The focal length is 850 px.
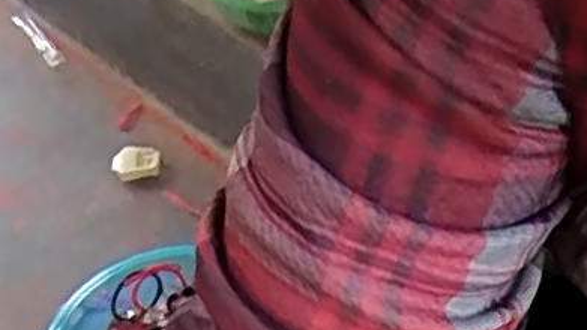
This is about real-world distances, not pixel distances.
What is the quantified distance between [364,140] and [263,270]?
2.03 inches

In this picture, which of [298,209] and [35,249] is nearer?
[298,209]

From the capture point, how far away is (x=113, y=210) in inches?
35.41

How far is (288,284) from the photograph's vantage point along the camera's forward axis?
24.2 centimetres

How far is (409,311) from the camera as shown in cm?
23.1

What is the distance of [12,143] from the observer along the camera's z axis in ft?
3.280

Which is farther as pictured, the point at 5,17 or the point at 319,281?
the point at 5,17

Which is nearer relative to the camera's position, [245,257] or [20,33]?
[245,257]

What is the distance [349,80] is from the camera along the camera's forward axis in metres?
0.223

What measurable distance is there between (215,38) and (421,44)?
0.625 m

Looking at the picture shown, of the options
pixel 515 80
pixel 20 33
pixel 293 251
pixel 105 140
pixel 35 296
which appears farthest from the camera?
pixel 20 33

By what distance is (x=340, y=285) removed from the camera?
230mm

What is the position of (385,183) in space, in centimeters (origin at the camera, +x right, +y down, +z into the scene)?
(2.4, 0.5, 22.5)

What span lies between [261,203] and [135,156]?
716mm

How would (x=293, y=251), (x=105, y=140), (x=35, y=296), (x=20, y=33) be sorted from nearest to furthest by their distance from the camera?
(x=293, y=251) < (x=35, y=296) < (x=105, y=140) < (x=20, y=33)

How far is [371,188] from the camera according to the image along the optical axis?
227 millimetres

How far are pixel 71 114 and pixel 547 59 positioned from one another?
2.917 feet

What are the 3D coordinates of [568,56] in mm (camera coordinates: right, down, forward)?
(64, -26, 204)

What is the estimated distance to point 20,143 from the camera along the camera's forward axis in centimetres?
100.2

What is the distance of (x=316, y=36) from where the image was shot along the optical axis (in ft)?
0.756

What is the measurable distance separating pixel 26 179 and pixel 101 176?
0.089 metres

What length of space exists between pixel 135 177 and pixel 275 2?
11.83 inches

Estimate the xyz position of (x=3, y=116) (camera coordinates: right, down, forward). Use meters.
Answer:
(-0.354, -0.060, 1.027)
